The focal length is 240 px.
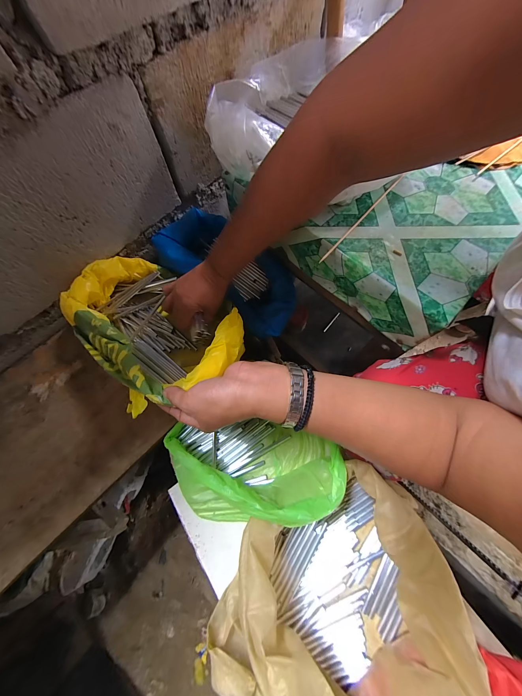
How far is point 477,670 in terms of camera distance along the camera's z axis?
0.221 m

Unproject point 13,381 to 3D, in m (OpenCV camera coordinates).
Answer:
(-0.442, 0.060, 0.427)

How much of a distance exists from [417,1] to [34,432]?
647mm

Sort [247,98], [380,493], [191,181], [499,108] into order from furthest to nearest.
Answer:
[191,181] > [247,98] > [380,493] > [499,108]

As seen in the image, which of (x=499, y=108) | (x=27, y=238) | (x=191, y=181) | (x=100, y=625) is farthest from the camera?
(x=100, y=625)

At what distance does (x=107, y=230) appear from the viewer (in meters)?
0.413

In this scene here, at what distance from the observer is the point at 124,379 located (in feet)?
1.052

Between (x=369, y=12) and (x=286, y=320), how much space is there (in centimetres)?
72.1

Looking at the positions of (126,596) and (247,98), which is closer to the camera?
(247,98)

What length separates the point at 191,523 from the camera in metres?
0.363

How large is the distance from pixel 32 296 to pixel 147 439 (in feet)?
0.991

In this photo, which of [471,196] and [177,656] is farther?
[177,656]

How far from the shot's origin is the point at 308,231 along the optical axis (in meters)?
0.342

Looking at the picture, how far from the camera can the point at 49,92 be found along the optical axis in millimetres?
271

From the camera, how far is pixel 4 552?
344 mm

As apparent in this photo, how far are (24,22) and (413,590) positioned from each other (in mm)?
715

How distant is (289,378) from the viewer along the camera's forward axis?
0.780 ft

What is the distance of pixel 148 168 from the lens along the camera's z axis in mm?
395

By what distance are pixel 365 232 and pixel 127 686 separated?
1093 millimetres

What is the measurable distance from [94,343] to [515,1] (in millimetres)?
472

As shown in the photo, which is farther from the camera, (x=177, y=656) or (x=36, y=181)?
(x=177, y=656)

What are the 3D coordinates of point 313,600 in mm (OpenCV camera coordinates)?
(67, 323, 306)

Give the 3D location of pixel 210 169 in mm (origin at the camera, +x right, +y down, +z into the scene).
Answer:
(-101, -358, 479)
